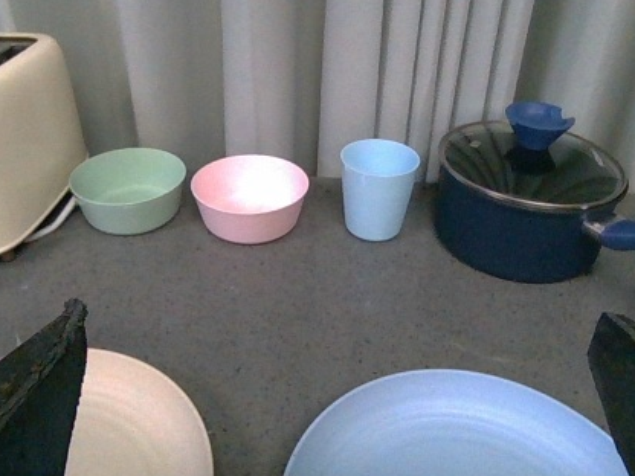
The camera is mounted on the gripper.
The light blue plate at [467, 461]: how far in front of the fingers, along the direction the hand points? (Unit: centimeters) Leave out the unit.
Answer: 17.2
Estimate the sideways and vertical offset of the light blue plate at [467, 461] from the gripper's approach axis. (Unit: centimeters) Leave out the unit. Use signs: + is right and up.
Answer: 10.8, -27.1
